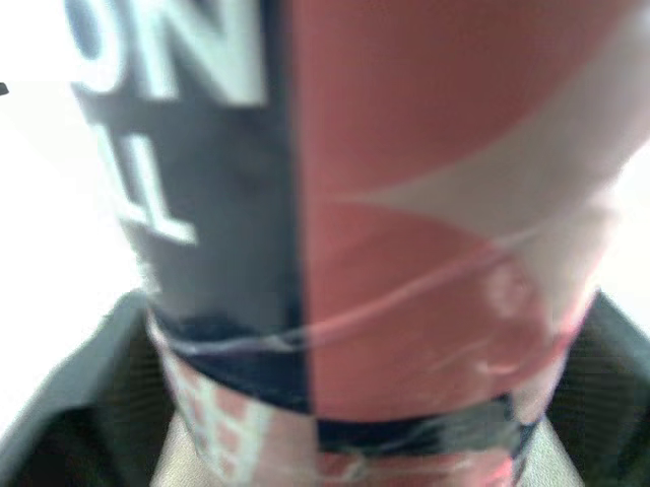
The spot at pixel (331, 209) appears at a camera distance of 0.042 metres.
The distance from the camera to the spot at pixel (300, 40) is 0.035 metres.
The straight-line distance between the spot at pixel (522, 319) and the spot at pixel (319, 257) is 0.031 metres.
From where the picture was taken, the spot at pixel (456, 93) is about 0.037 metres away.
The depth of the spot at pixel (319, 257) is 0.044 metres.
The depth at the spot at pixel (522, 319) is 0.054 metres.
The spot at pixel (456, 93) and the spot at pixel (300, 40) are 0.015 metres apart.
The distance from the spot at pixel (235, 286) to the spot at pixel (274, 58) is 0.026 metres.
